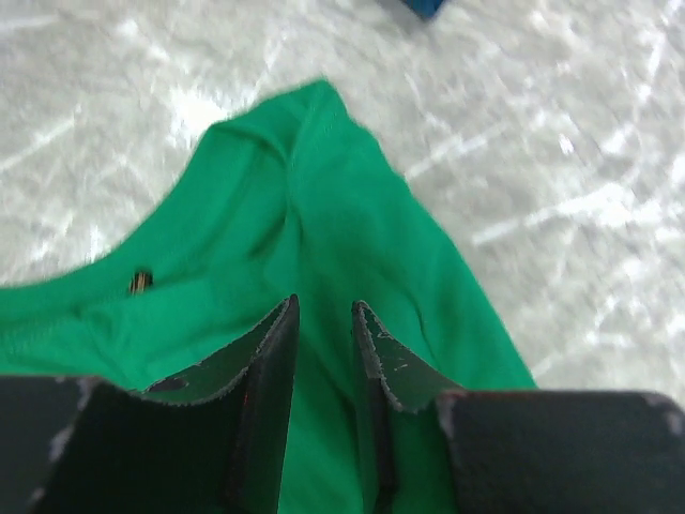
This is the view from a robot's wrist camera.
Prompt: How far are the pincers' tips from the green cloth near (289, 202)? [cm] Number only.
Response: 5.5

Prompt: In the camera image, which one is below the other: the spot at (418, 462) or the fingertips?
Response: the spot at (418, 462)

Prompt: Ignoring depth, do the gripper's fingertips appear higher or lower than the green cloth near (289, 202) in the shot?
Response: lower

